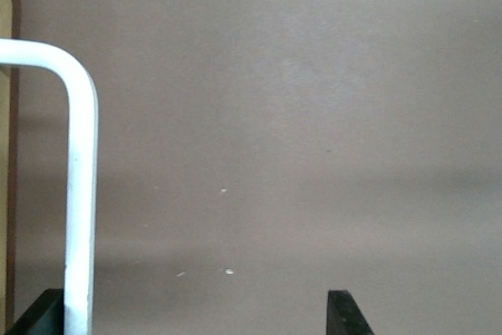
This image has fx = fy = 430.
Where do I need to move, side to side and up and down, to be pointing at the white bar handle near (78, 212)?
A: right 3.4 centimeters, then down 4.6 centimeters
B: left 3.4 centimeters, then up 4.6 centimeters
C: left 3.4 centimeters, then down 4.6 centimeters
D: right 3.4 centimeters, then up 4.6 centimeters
B
